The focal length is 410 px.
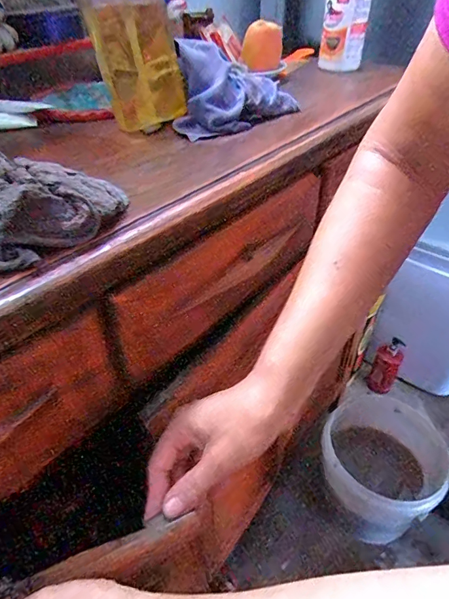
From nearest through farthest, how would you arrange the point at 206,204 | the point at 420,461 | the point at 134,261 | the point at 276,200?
the point at 134,261, the point at 206,204, the point at 276,200, the point at 420,461

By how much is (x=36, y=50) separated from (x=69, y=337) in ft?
1.841

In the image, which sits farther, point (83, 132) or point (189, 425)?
point (83, 132)

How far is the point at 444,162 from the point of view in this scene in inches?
13.40

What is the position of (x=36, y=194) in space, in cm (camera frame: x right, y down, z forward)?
(-13.1, -7.3, 27.6)

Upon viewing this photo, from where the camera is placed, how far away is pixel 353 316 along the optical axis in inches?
14.24

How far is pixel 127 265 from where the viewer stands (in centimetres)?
32.1

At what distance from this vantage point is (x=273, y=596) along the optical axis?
26.3 centimetres

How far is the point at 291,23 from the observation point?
1115 millimetres

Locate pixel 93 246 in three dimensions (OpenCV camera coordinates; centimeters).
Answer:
(-10.0, -4.1, 30.6)

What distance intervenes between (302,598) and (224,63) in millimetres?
514

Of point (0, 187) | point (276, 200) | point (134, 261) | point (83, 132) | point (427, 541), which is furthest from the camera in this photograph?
point (427, 541)

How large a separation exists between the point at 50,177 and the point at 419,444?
1134mm

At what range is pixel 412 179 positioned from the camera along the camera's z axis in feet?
1.144

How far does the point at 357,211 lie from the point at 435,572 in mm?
253

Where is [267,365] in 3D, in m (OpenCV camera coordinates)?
(0.034, 0.053, 0.343)

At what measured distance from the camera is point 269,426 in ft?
1.097

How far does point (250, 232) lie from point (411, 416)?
0.947 metres

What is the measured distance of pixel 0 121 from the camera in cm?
51.9

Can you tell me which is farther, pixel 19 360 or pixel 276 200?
pixel 276 200

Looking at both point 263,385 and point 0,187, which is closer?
point 0,187

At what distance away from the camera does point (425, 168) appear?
0.344 m

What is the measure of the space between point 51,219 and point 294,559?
1062 millimetres
